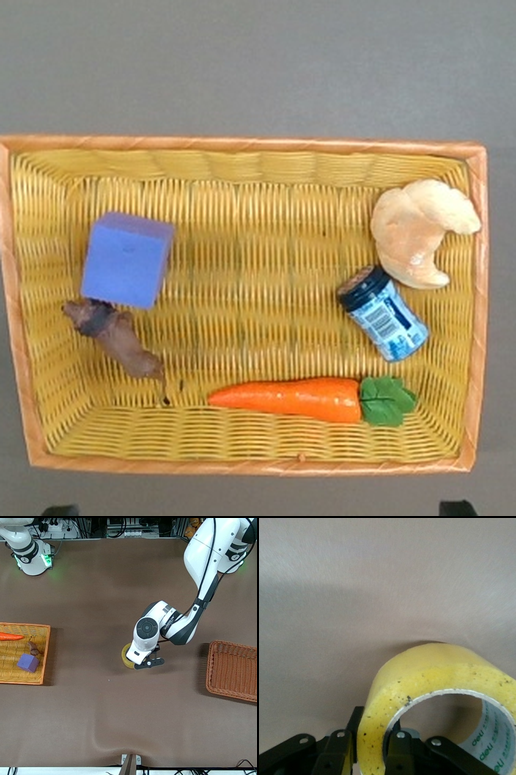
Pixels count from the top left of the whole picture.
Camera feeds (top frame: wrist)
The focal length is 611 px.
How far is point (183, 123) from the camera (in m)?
0.537
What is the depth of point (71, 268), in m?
0.548
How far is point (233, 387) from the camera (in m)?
0.572
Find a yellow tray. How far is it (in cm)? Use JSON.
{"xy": [17, 290], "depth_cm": 49.6}
